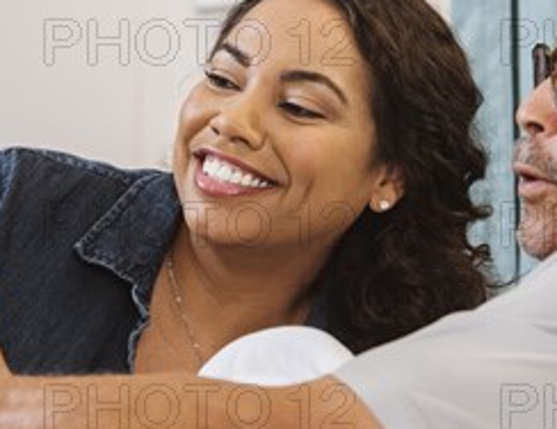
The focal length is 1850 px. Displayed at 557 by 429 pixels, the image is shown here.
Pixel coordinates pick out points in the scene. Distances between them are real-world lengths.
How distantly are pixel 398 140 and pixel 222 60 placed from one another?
199mm

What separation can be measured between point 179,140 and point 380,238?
242mm

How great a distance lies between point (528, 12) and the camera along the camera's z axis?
2175 mm

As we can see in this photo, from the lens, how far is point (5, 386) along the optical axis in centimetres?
119

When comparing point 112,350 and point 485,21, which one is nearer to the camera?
point 112,350

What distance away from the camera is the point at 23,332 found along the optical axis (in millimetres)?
1712

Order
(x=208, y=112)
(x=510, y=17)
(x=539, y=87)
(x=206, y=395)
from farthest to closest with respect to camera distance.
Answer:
(x=510, y=17) > (x=208, y=112) > (x=539, y=87) > (x=206, y=395)

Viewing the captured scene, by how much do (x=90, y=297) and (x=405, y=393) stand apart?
2.20 ft

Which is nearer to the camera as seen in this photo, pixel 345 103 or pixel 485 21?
pixel 345 103

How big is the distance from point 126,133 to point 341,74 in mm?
1069

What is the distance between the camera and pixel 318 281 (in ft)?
6.15

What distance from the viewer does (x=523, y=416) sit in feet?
3.78

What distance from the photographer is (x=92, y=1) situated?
2.88m

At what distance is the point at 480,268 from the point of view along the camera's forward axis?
6.50ft

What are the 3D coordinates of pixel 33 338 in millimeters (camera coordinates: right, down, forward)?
(-228, 115, 1717)

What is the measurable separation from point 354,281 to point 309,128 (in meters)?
0.19

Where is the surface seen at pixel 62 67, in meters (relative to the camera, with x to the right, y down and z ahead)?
(-0.34, -0.23, 2.91)

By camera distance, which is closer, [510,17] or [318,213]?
[318,213]

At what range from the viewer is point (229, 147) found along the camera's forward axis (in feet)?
5.62

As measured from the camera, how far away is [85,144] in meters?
2.87

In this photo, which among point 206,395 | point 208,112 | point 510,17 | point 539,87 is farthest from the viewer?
point 510,17

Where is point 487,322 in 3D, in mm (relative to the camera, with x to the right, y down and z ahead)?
(134, 69, 1186)

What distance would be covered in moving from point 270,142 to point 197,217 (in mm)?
100
